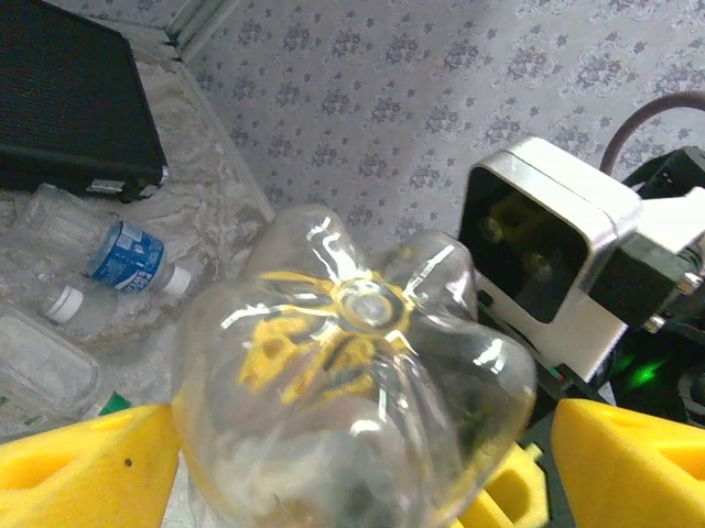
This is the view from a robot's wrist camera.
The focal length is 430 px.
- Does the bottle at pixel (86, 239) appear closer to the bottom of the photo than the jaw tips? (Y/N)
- N
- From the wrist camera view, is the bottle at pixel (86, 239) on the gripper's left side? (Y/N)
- Y
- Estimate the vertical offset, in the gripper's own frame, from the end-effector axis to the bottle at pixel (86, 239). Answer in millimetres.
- down: 76 mm
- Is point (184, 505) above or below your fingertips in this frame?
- below
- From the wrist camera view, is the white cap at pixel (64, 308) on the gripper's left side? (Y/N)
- Y
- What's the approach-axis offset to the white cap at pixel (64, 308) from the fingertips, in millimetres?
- 253 mm
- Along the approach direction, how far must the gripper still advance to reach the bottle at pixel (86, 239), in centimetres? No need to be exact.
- 29 cm
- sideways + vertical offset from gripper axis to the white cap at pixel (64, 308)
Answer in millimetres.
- left: 264 mm / down: 127 mm
